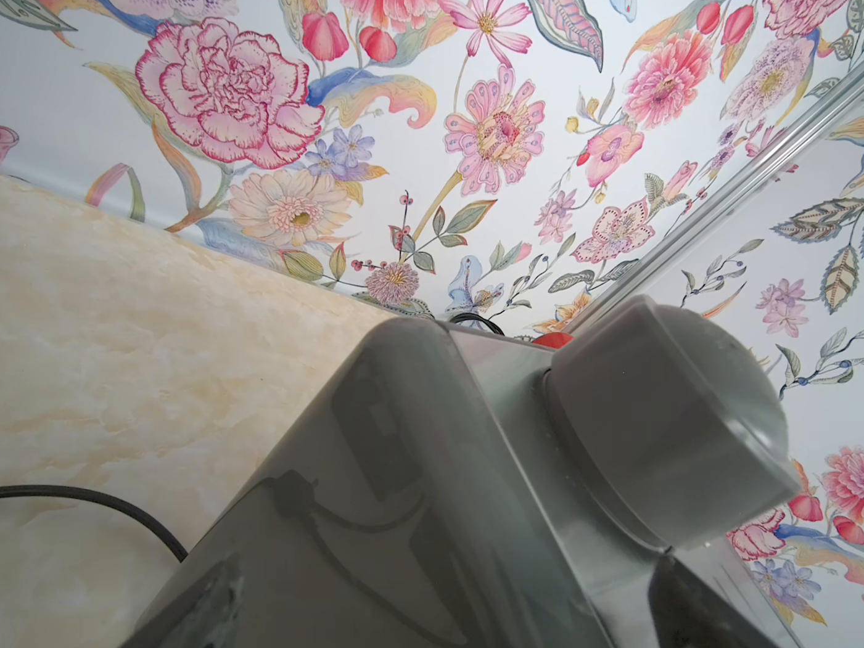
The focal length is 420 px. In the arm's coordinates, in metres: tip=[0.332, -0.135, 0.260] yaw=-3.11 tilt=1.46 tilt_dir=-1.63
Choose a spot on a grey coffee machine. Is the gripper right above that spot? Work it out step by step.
Grey coffee machine: pixel (460, 561)
Going straight down, the gripper lands at: (448, 582)
Error right in the picture ≈ -0.006 m (as if seen from straight overhead; perspective puts the point's pixel right of the landing spot)
Error up in the picture ≈ -0.002 m
Picture right, in the arm's axes = (cos(yaw), sin(yaw)) = (cos(-3.11), sin(-3.11)) = (-1.000, -0.032)
Picture up, in the arm's axes = (-sin(yaw), cos(yaw)) = (0.032, -1.000)
Move = error right × picture right + error up × picture up = -0.006 × (-1.000, -0.032) + (-0.002) × (0.032, -1.000) = (0.006, 0.002) m
Goal = tip + move = (0.332, -0.135) + (0.006, 0.002) = (0.338, -0.133) m
Distance to move = √(0.006² + 0.002²) = 0.006 m
Lined up (within 0.02 m)? 0.006 < 0.02, so yes
